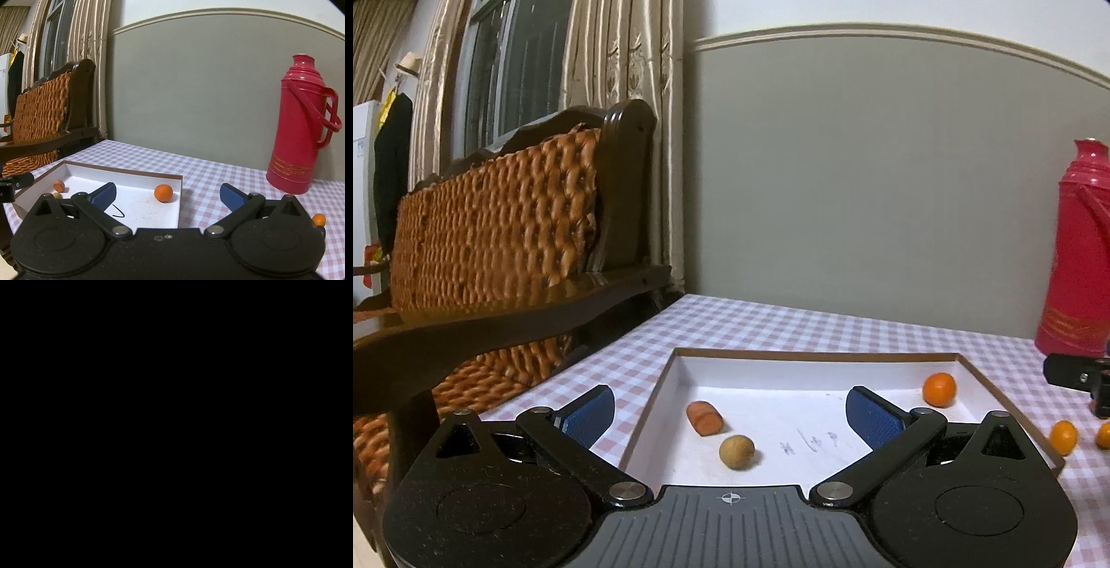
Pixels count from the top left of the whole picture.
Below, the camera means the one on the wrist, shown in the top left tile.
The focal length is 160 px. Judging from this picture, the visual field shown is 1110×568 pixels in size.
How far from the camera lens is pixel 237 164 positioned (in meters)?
0.534

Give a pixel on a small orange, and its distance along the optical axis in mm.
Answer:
(163,193), 313 mm

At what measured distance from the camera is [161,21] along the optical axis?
1.678 ft

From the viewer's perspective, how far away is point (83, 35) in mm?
610

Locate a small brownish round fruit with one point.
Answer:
(56, 196)

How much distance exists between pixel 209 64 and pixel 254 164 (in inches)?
15.05

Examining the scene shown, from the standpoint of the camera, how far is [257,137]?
1.570ft

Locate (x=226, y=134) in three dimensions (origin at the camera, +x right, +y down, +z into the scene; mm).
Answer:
(201, -36, 529)

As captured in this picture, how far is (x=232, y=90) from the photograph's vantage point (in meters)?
0.481

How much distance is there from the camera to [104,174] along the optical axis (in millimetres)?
369

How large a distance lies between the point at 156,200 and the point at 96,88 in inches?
24.39

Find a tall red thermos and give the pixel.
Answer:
(301, 129)

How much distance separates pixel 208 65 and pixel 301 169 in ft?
1.422

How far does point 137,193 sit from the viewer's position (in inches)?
13.72

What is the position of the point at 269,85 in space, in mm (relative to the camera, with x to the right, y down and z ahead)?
(323, -191, 416)

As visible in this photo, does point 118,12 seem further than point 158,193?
Yes

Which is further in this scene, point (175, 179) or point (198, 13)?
point (198, 13)

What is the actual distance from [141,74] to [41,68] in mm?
1731

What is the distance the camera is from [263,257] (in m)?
0.036

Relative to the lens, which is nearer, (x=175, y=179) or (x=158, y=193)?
(x=158, y=193)
